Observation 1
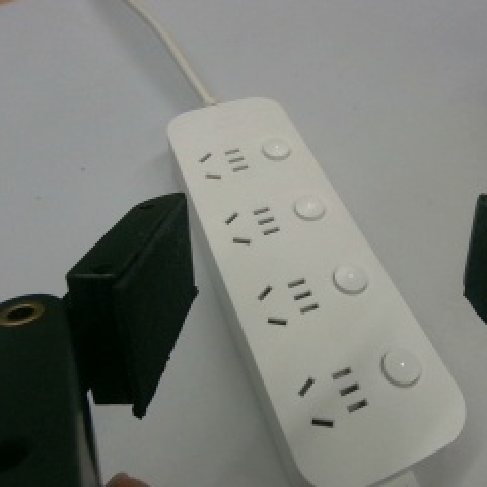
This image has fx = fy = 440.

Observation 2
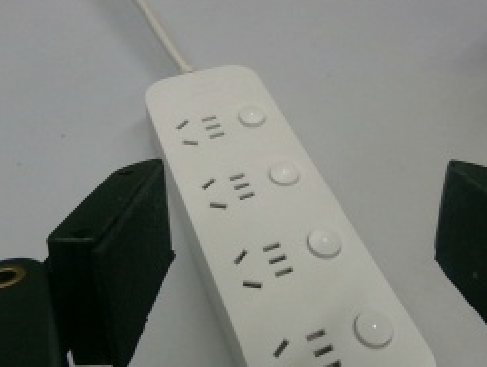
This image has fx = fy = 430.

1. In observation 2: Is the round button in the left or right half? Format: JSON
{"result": "right"}
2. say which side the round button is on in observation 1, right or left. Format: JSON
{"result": "right"}
